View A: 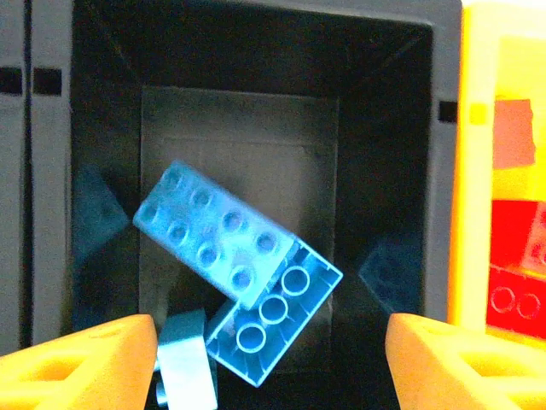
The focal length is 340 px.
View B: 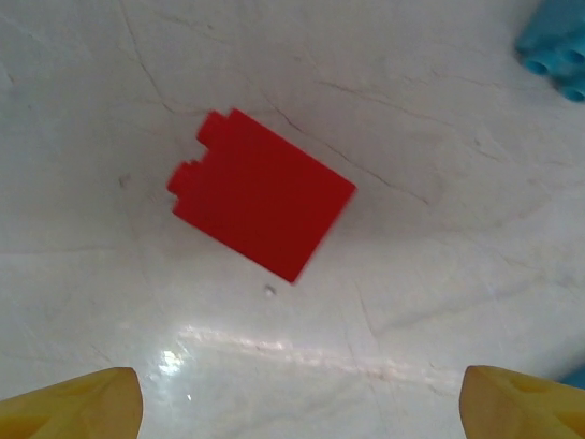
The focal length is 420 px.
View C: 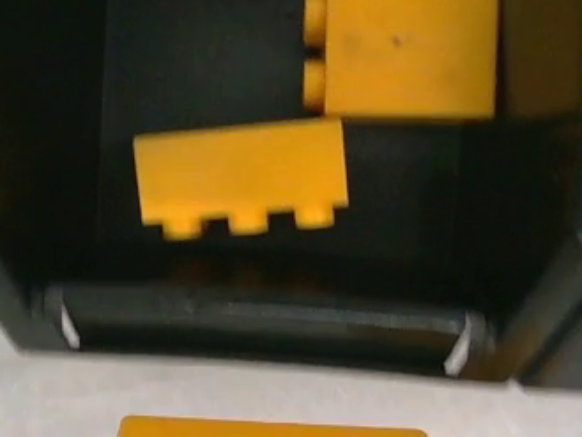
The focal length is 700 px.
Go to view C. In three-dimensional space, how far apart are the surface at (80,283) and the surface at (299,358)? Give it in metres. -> 0.054 meters.
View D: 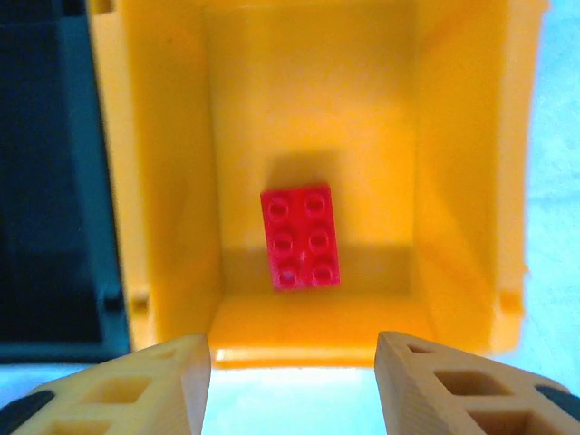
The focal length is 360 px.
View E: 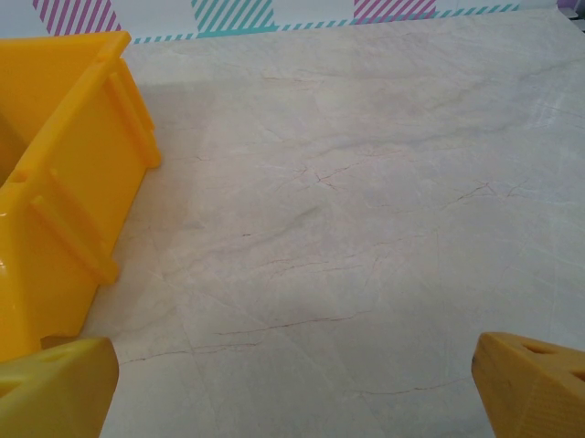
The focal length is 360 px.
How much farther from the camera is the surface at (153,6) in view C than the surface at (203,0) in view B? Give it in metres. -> 0.057 meters.
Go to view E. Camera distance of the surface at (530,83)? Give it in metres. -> 0.274 meters.
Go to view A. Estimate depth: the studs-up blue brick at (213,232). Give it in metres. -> 0.135 meters.
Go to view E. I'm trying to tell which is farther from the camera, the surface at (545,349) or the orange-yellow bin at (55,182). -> The orange-yellow bin at (55,182).
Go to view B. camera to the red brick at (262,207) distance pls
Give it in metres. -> 0.110 meters.
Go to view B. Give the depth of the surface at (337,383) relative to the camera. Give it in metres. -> 0.156 meters.
